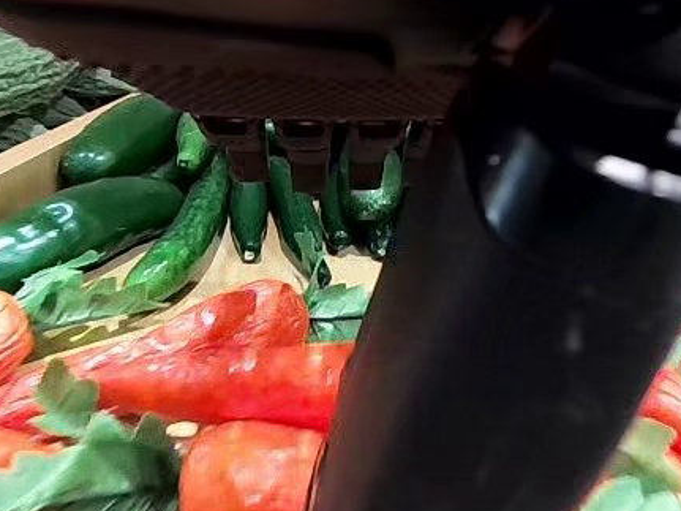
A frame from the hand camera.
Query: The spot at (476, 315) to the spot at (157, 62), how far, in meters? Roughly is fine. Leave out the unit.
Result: 0.05
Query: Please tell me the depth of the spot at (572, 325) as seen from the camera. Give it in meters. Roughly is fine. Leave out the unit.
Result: 0.06
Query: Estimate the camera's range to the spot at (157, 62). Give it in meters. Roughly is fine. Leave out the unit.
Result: 0.07
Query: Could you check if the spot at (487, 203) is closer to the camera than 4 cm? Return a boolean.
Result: False
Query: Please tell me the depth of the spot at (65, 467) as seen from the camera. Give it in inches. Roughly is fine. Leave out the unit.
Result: 5
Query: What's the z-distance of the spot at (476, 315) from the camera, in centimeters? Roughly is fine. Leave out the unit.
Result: 6
